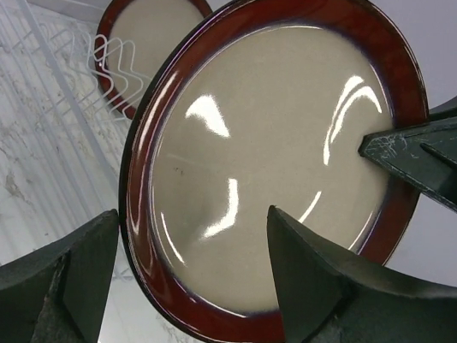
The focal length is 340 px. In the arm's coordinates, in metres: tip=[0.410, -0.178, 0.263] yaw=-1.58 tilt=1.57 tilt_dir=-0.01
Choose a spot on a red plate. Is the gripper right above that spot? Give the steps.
Red plate: pixel (325, 6)
Spot straight below the gripper: (156, 233)
Gap right in the image ≈ 0.007 m
Gap up in the image ≈ 0.092 m
Image right, in the arm's axes = (cos(yaw), sin(yaw)) = (cos(-1.58), sin(-1.58)) = (-0.009, -1.000)
Image up, in the arm's axes = (-sin(yaw), cos(yaw)) = (1.000, -0.009)
Move = gap right × image right + gap up × image up = 0.007 × (-0.009, -1.000) + 0.092 × (1.000, -0.009) = (0.092, -0.008) m
Target = tip + move = (0.410, -0.178) + (0.092, -0.008) = (0.502, -0.186) m
Distance to move = √(0.092² + (-0.008)²) = 0.092 m
Lined up (within 0.02 m)? 0.092 ≥ 0.02, so no
